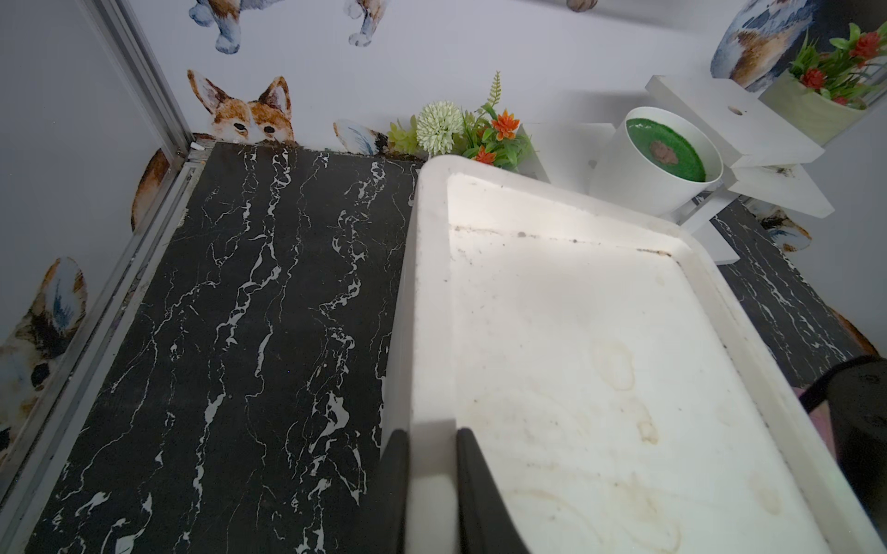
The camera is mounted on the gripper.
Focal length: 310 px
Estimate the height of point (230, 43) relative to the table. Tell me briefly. Its height is 126mm.
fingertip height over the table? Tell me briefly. The drop is 261mm.
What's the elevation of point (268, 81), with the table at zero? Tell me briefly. Its height is 84mm.
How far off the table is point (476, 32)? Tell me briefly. It's 178mm up.
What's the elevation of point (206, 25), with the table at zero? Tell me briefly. It's 142mm up.
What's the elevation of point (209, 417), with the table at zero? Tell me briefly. It's 0mm up.
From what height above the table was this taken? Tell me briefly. The camera is at 366mm.
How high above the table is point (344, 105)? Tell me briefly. Its height is 61mm.
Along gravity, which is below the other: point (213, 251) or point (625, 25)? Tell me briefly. Point (213, 251) is lower.
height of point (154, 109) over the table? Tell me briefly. Its height is 44mm.
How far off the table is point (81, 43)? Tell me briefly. It's 134mm up.
